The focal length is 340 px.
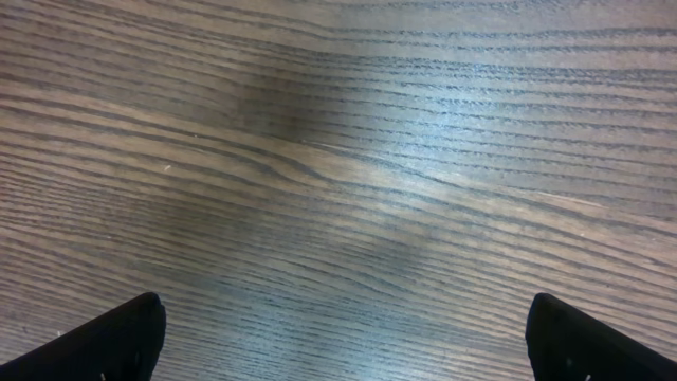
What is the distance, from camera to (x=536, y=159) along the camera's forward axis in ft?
0.511

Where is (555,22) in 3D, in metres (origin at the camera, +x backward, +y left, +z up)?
(-0.147, -0.094, 0.073)

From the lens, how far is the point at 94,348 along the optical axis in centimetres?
6.4

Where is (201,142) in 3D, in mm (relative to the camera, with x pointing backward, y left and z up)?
(-157, 63, 23)

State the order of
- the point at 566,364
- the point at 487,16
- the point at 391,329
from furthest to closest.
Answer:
the point at 391,329 > the point at 487,16 > the point at 566,364

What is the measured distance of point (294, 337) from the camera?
170 millimetres

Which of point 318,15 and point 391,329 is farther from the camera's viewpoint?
point 391,329

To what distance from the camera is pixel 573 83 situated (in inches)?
5.93

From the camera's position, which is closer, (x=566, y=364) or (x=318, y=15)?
(x=566, y=364)

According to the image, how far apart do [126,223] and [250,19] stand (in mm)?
111

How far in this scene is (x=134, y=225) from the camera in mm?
163

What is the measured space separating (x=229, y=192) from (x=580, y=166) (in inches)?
6.39

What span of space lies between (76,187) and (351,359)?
15.6 cm

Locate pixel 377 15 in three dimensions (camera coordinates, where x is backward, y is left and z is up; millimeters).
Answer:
(-148, -16, 76)

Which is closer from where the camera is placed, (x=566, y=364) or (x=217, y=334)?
(x=566, y=364)

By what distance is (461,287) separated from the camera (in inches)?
6.51

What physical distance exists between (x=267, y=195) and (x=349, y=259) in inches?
1.95

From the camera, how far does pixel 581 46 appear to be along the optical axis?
0.148m

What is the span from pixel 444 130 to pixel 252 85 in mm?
89

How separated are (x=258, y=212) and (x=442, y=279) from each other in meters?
0.093

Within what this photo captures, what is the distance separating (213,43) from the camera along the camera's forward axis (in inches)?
5.93

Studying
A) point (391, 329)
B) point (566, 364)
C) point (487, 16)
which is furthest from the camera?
point (391, 329)

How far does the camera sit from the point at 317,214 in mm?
161
